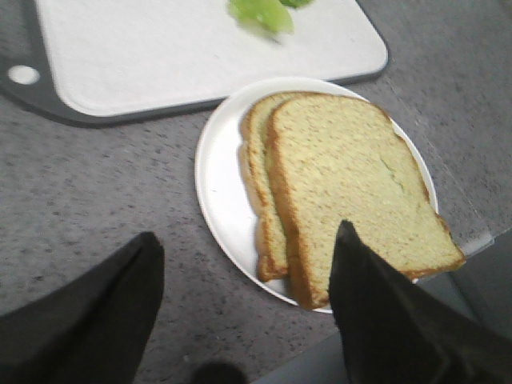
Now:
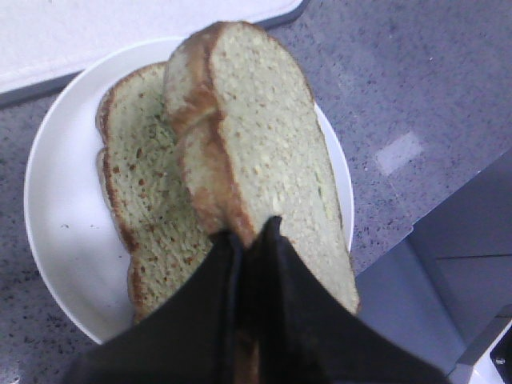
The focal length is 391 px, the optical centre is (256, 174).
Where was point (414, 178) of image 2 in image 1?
[491, 202]
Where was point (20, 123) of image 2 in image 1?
[191, 124]
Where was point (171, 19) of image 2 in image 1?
[288, 70]
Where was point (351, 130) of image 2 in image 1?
[429, 156]
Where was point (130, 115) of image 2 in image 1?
[265, 118]
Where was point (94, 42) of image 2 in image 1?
[239, 80]
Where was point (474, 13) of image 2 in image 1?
out of view
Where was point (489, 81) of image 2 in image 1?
out of view
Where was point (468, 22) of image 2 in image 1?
out of view
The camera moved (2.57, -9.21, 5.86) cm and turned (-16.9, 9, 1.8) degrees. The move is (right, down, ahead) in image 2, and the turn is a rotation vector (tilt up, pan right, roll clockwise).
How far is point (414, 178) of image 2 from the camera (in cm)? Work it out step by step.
Match in image 1: (491, 202)
Lens distortion: small
With the camera's turn undone = (491, 202) rotated by (16.9, -9, -1.8) degrees = (417, 81)
Disparity in y = 81 - 178 = -97 px
Pixels from centre = 81 - 174 = -93 px
Depth = (focal length * move down - pixels from centre * move ahead) / disparity = (391 * (-9.21) - (-93) * 5.86) / (-97) = (-3601.11 - (-544.98)) / (-97) = -3056.13 / (-97) = 31.5 cm
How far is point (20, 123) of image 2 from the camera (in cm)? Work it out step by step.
Match in image 1: (191, 124)
Lens distortion: small
With the camera's turn undone = (191, 124) rotated by (16.9, -9, -1.8) degrees = (113, -3)
Disparity in y = -3 - 123 = -126 px
Pixels from centre = -3 - 174 = -177 px
Depth = (focal length * move down - pixels from centre * move ahead) / disparity = (391 * (-9.21) - (-177) * 5.86) / (-126) = (-3601.11 - (-1037.22)) / (-126) = -2563.89 / (-126) = 20.3 cm
